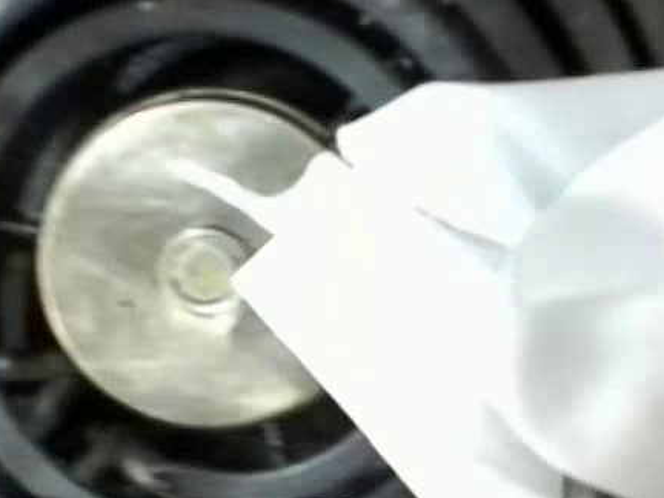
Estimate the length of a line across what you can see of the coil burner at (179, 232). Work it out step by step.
Real size ~ 5.9 cm
Edge pixels: (177, 424), (181, 97)
Apparent size = sqrt((181 - 177)**2 + (424 - 97)**2) = 327 px
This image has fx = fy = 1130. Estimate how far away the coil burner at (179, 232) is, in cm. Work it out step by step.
Distance = focal length * real size / apparent size = 1130 * 5.9 / 327 = 20.4 cm
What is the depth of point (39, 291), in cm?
20.6
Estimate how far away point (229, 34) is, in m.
0.20
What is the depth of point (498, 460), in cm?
15.1
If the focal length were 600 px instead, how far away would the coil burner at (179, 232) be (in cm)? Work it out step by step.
Distance = focal length * real size / apparent size = 600 * 5.9 / 327 = 10.8 cm
